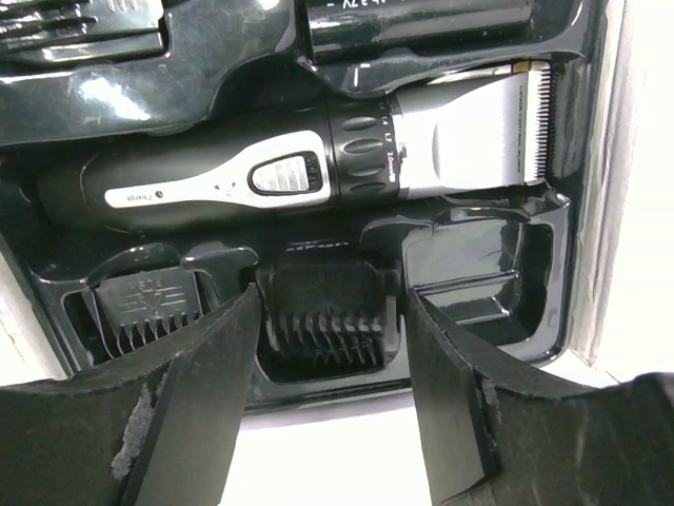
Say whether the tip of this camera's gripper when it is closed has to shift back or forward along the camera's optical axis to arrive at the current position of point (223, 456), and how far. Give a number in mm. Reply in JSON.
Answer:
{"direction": "back", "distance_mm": 40}

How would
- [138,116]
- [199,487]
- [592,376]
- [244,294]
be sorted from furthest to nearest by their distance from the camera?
1. [592,376]
2. [244,294]
3. [138,116]
4. [199,487]

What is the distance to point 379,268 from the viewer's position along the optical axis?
147mm

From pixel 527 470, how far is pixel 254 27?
0.394 ft

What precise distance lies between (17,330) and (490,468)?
0.517 ft

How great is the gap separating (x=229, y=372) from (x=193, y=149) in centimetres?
7.0

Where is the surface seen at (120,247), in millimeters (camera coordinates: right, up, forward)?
(-80, 1, 147)

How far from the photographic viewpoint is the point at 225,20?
0.372ft

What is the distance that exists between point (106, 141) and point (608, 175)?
0.539 feet

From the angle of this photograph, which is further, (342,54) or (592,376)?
(592,376)

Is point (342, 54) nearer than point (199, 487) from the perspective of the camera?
No

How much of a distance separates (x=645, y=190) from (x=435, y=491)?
116 mm

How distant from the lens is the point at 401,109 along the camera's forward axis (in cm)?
13.0

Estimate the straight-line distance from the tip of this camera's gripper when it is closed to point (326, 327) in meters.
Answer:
0.009

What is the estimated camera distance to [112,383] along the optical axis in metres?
0.07

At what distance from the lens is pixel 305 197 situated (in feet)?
0.45

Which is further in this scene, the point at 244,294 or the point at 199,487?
the point at 244,294

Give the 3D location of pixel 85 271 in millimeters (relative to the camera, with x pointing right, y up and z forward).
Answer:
(-90, -7, 142)

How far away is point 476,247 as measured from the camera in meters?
0.15

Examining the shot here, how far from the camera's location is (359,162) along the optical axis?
0.434ft

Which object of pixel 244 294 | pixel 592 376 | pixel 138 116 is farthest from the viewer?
pixel 592 376

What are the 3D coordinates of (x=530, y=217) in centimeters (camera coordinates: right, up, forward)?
(6.6, 1.2, 14.7)

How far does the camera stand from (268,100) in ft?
0.43

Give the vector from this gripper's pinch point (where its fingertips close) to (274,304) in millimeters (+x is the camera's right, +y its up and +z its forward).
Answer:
(-20, -1, -1)

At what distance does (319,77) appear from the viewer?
0.13 m

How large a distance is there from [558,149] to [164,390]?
14.1 cm

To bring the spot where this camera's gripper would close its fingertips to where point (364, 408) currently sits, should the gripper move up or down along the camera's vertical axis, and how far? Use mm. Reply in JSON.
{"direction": "down", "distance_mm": 46}
